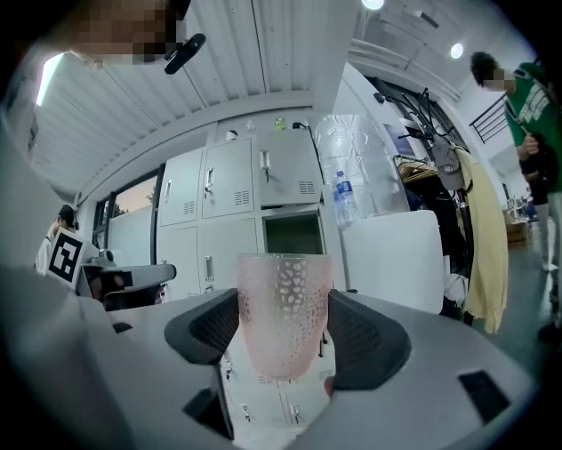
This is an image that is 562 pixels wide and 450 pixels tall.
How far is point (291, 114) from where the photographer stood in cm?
120.9

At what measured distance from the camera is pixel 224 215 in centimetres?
57.7

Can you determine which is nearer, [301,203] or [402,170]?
[301,203]

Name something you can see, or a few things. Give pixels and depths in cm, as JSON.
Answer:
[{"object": "pink cup", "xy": [285, 304], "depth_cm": 7.0}]

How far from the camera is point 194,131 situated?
48.49 inches

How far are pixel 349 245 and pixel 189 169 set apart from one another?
863 millimetres

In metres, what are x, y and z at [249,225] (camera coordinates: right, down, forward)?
(-0.134, 0.002, 0.561)

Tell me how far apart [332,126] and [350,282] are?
30.99 inches

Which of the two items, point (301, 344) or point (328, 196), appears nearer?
point (301, 344)

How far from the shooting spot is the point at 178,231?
576 millimetres

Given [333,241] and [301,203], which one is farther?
[301,203]

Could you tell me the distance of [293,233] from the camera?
0.936 metres

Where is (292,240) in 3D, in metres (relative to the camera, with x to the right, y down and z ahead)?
(0.077, 0.109, 0.929)

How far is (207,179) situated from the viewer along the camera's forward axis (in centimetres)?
61.8

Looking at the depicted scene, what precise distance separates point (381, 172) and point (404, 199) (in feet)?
0.610

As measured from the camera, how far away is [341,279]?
0.281m

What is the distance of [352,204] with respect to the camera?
50.6cm
